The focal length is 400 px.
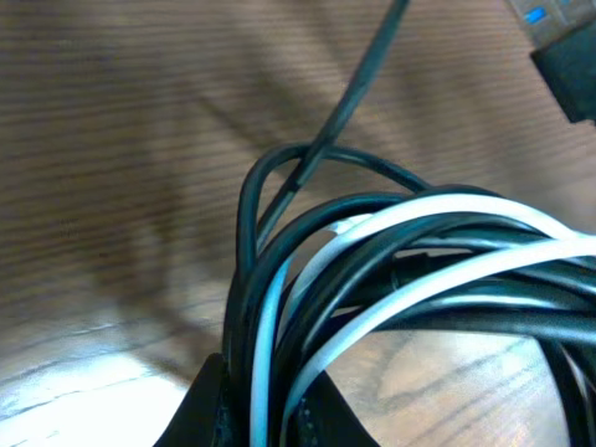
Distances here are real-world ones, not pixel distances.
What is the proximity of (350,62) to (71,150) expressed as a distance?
0.128 m

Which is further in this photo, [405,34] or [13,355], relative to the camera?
[405,34]

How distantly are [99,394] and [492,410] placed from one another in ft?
0.722

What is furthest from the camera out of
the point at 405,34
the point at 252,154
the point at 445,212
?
the point at 405,34

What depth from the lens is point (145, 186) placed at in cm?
14.1

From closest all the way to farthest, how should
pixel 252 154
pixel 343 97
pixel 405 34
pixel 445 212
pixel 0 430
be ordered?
pixel 445 212
pixel 0 430
pixel 252 154
pixel 343 97
pixel 405 34

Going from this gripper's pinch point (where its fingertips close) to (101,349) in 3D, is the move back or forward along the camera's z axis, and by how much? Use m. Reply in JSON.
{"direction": "forward", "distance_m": 0.039}

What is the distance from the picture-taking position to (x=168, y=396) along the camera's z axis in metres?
0.146

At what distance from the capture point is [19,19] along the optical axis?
4.74 inches

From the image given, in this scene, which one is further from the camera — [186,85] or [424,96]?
[424,96]

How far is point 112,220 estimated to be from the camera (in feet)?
0.444

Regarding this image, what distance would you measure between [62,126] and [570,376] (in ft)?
0.526

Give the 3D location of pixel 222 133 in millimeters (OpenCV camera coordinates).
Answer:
(-30, -36, 157)

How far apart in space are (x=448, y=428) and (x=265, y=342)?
195 millimetres

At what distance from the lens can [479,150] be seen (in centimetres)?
23.9

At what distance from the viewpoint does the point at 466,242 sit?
86 mm

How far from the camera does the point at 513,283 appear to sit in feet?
0.267

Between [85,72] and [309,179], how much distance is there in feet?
0.317

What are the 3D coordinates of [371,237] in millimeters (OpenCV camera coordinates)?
(15, 3, 83)

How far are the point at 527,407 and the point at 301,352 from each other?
9.93 inches

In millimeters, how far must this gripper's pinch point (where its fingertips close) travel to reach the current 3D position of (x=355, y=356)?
108

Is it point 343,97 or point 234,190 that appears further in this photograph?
point 343,97

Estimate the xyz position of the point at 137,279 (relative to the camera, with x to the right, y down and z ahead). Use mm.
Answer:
(-58, 20, 140)

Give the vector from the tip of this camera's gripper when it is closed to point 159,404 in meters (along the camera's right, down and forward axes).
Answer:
(-0.042, 0.033, 0.049)

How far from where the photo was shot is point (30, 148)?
0.122 metres

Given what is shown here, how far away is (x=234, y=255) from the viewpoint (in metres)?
0.160

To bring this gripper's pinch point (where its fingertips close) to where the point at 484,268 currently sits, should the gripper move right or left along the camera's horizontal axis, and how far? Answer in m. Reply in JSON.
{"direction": "right", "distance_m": 0.044}
